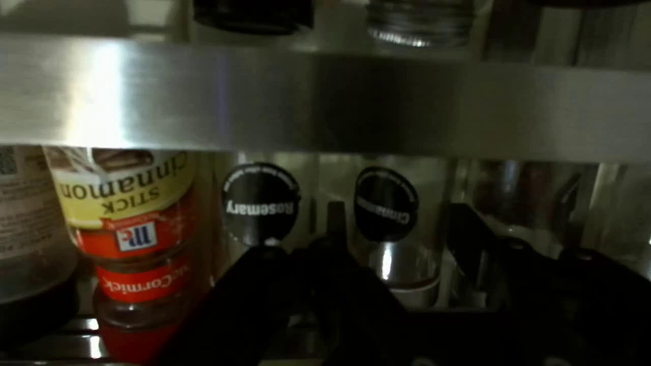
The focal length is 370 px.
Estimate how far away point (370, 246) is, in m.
0.147
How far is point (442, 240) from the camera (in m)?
0.154
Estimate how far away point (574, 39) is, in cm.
18.1
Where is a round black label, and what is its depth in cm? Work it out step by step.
Location: (261, 194)
Edges: (222, 204), (298, 204)
Apparent size = 298 - 222 = 76 px
Actual size ≈ 2.6 cm
Distance from the camera = focal length · actual size / apparent size = 370 · 2.6 / 76 = 12.7 cm
